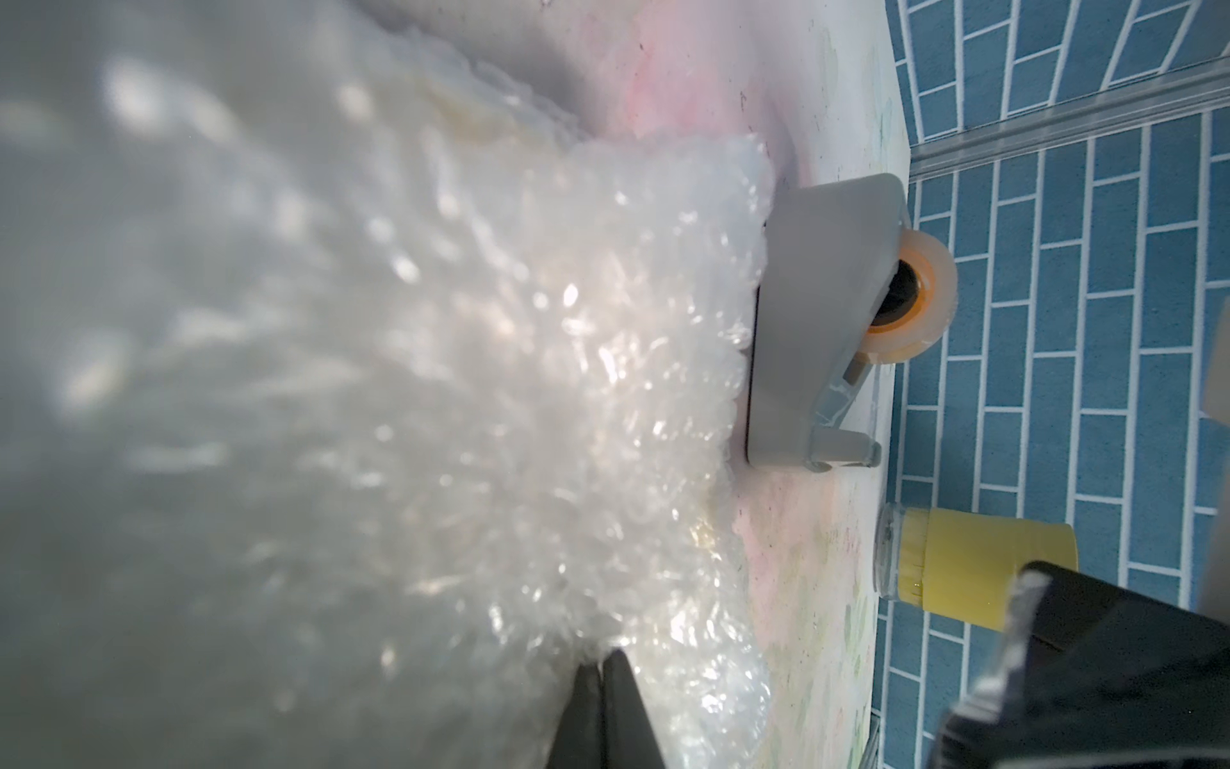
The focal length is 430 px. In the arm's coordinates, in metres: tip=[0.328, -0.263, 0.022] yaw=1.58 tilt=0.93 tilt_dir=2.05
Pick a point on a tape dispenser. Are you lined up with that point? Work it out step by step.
Tape dispenser: pixel (826, 313)
Going straight down, the gripper lands at: (589, 631)
Offset right in the image ~ 0.123 m
Offset up in the image ~ 0.075 m
Image right, in the arm's axes = (cos(yaw), sin(yaw)) = (cos(1.58), sin(1.58)) = (-0.009, 1.000)
Image up, in the arm's axes = (-sin(yaw), cos(yaw)) = (-1.000, -0.009)
Move = offset right * image right + offset up * image up = 0.123 * (-0.009, 1.000) + 0.075 * (-1.000, -0.009) = (-0.076, 0.122) m
New position = tip + move = (0.328, -0.263) + (-0.076, 0.122) = (0.252, -0.141) m
Distance to move = sqrt((-0.076)**2 + 0.122**2) = 0.144 m
Lined up (within 0.02 m)? 0.144 >= 0.02, so no
